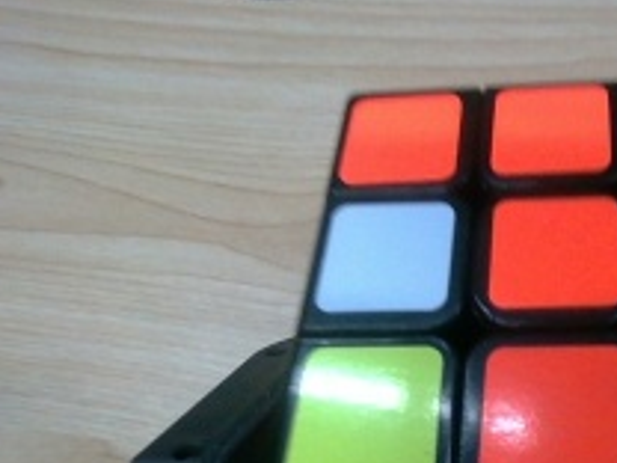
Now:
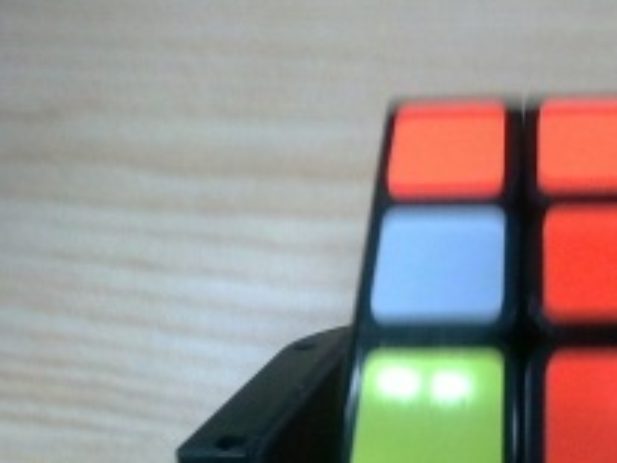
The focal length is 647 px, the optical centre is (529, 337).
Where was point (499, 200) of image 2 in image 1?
moved
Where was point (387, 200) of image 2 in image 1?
on the gripper
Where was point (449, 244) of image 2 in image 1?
moved
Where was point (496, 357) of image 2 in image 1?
moved
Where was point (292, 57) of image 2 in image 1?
out of view
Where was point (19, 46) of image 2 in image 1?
out of view
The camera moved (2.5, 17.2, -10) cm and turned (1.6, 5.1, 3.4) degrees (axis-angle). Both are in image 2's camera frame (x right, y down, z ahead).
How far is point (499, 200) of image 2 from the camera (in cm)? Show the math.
In image 1: it moved, so can't triangulate
Depth by eye ≈ 6.9 cm
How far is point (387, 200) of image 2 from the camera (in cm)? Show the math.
In image 1: it moves with the camera, so can't triangulate
Depth by eye ≈ 6.9 cm
